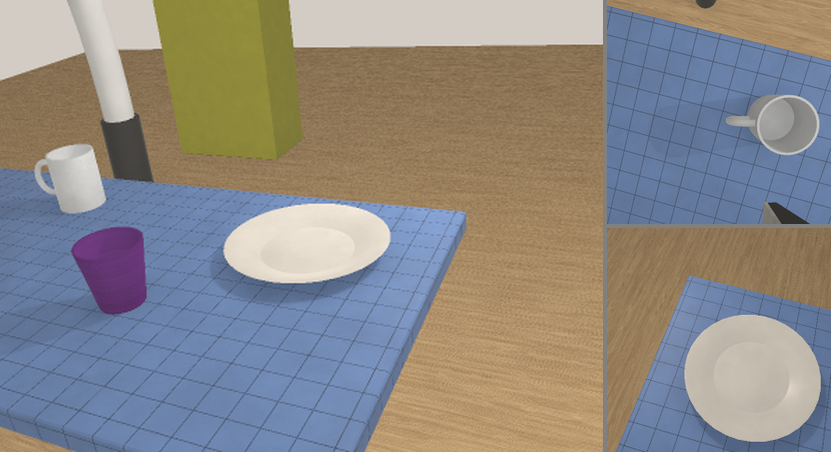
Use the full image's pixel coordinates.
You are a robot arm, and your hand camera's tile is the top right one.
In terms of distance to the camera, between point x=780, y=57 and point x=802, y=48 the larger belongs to point x=802, y=48.
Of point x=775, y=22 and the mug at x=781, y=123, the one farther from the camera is point x=775, y=22.
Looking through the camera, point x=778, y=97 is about 331 mm away.
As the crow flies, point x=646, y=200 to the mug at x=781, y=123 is 260 mm.
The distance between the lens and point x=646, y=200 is 430 mm.
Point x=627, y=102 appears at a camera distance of 418 mm.
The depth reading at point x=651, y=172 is 427 mm.
